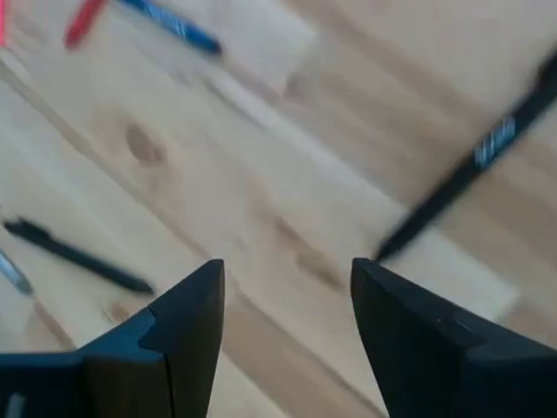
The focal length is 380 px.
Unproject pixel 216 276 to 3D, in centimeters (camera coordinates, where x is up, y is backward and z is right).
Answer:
(-1.7, -9.1, -1.5)

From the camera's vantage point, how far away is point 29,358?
0.034 meters

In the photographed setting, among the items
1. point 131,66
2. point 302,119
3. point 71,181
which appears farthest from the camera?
point 71,181

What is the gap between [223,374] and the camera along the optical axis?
0.737ft

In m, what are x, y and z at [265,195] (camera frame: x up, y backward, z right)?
(0.007, -0.203, -0.008)

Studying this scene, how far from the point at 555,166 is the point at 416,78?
67 millimetres

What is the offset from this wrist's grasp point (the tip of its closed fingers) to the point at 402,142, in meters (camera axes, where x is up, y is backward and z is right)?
(0.050, -0.068, 0.053)

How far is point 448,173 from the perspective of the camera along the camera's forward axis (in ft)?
0.566

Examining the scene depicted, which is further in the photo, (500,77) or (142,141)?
(142,141)

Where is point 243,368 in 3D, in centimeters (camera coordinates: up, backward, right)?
(-9.4, -22.0, -2.1)

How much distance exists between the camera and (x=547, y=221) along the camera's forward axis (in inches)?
6.38

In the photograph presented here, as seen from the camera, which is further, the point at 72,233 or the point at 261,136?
the point at 72,233

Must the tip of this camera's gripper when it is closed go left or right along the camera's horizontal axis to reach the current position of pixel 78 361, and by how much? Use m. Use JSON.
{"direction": "left", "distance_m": 0.023}

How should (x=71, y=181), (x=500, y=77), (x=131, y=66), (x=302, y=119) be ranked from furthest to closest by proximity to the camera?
(x=71, y=181) → (x=131, y=66) → (x=302, y=119) → (x=500, y=77)

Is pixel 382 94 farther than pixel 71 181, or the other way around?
pixel 71 181

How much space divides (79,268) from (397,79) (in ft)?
0.768

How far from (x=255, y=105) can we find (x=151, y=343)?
0.525 feet

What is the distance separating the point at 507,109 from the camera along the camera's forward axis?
162 millimetres

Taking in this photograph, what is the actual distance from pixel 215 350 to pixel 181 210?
0.142 metres

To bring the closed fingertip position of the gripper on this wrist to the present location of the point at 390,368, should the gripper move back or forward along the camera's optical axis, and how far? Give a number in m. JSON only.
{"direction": "back", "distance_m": 0.026}

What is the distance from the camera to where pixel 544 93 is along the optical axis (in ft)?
0.510

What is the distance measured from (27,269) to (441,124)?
0.298 m

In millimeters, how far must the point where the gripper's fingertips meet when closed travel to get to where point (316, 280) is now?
93

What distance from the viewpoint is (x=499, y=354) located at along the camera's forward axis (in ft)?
0.193

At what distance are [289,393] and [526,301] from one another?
0.127 m

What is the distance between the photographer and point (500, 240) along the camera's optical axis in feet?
0.553

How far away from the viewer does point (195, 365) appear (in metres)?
0.072
